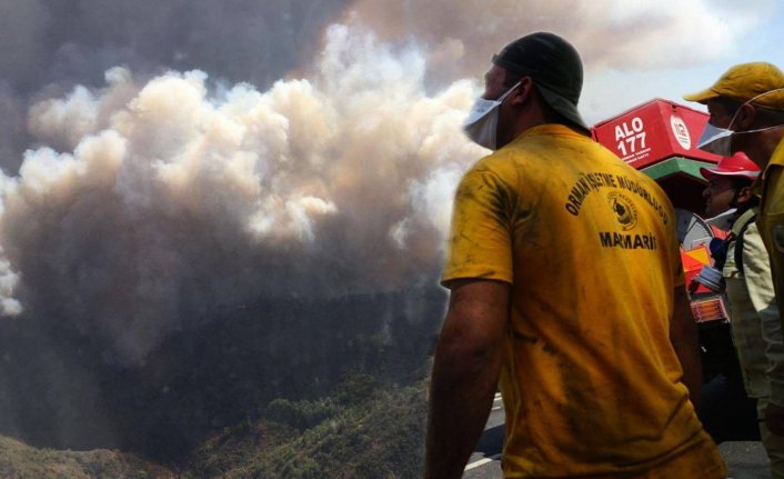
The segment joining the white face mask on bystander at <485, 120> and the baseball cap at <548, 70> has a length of 0.18 meters.
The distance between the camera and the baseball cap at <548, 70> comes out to 1.54 meters.
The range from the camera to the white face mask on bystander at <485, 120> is 1.66 meters.
